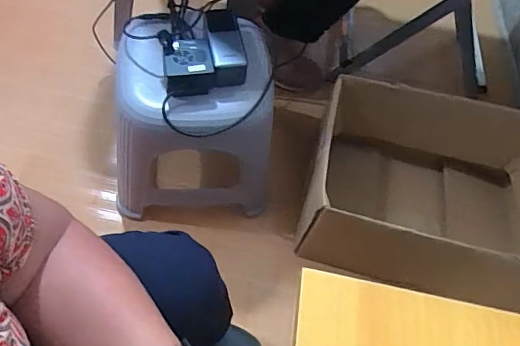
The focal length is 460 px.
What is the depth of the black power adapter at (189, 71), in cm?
70.5
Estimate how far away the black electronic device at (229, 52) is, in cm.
73.5
